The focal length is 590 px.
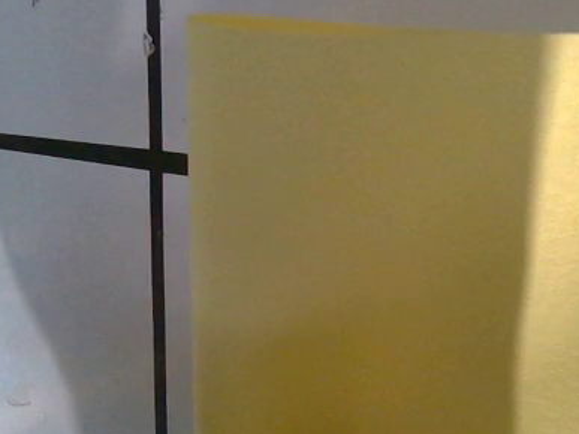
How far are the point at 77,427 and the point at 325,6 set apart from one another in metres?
0.118

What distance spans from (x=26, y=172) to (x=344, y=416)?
0.335ft

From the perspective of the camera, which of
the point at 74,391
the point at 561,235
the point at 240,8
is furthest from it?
the point at 74,391

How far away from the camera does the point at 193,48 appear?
3.99 inches

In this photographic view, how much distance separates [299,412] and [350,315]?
0.81 inches

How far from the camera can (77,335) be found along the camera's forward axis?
14.1cm

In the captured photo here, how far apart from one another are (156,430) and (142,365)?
1.4 cm

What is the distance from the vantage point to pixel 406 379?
0.263 feet

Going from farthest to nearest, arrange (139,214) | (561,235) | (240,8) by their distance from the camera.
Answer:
(139,214), (240,8), (561,235)

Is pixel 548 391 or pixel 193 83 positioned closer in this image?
pixel 548 391

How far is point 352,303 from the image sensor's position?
85 mm

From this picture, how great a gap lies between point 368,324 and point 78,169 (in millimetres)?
79

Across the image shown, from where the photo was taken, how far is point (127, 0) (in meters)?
0.114

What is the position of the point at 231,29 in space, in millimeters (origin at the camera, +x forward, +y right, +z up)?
(94, -9, 29)

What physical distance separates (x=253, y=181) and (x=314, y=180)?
0.040 ft

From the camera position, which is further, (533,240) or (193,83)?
(193,83)

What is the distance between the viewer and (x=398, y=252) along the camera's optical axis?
0.079 meters

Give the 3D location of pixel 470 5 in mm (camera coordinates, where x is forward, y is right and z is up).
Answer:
(71, 22, 25)

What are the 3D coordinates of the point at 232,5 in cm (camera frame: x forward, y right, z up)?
(9.7, -0.9, 3.3)

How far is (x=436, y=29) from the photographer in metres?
0.074

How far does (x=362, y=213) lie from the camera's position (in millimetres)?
82

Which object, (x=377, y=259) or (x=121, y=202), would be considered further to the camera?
(x=121, y=202)

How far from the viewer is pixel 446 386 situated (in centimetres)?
7.6
